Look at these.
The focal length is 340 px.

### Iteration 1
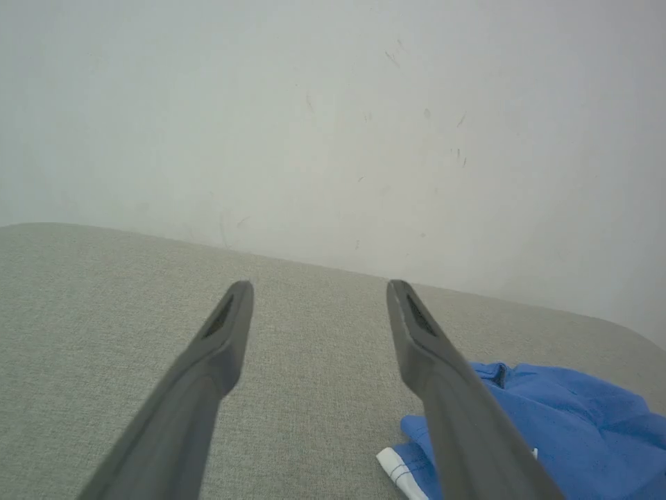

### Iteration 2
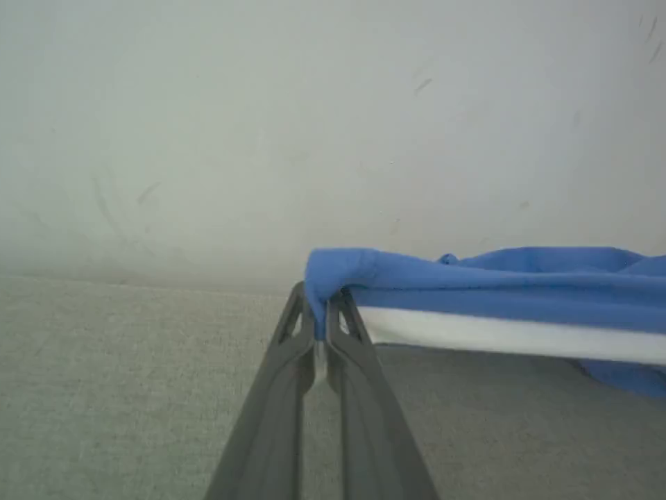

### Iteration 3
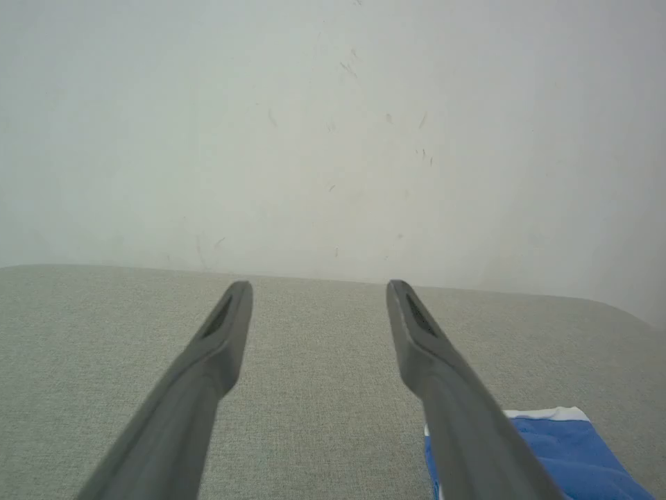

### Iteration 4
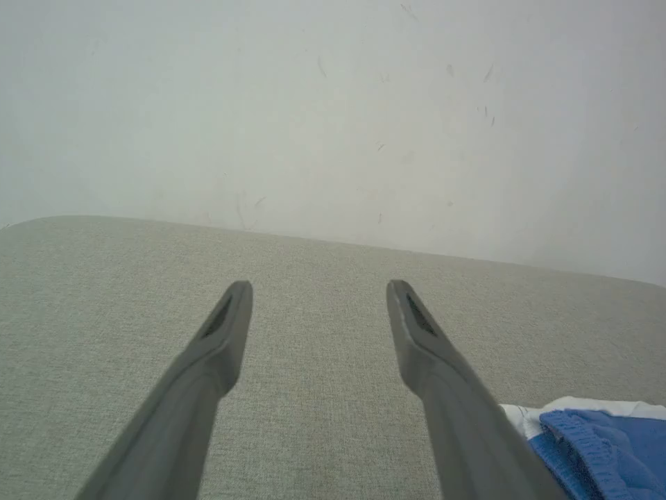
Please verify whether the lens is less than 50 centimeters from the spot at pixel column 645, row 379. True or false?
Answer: True.
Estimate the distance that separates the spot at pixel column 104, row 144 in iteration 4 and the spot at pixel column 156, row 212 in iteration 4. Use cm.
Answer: 13.9 centimeters.
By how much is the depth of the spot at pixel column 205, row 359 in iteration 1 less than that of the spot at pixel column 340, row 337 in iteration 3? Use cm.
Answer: 30.4 centimeters.
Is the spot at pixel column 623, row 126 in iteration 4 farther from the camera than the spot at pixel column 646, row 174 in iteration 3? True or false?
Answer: False.
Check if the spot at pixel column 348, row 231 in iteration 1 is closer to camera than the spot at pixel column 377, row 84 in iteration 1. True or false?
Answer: False.
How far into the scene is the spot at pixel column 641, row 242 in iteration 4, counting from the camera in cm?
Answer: 70.9 centimeters.
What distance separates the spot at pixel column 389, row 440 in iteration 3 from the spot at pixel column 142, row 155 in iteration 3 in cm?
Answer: 56.2 centimeters.
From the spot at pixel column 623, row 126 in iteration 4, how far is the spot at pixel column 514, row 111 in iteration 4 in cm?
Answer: 21.3 centimeters.
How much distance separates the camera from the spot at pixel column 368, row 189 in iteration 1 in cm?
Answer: 63.7 centimeters.
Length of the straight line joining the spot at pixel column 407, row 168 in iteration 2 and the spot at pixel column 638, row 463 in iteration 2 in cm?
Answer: 24.7 centimeters.
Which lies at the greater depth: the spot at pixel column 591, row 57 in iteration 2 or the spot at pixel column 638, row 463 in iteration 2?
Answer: The spot at pixel column 591, row 57 in iteration 2.
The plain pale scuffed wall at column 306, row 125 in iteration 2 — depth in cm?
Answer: 26.5 centimeters.
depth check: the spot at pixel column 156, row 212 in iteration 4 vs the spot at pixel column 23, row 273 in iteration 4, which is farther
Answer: The spot at pixel column 156, row 212 in iteration 4.
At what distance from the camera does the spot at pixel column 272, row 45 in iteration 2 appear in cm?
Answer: 22.7 centimeters.
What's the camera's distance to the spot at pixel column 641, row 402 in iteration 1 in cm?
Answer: 24.4 centimeters.
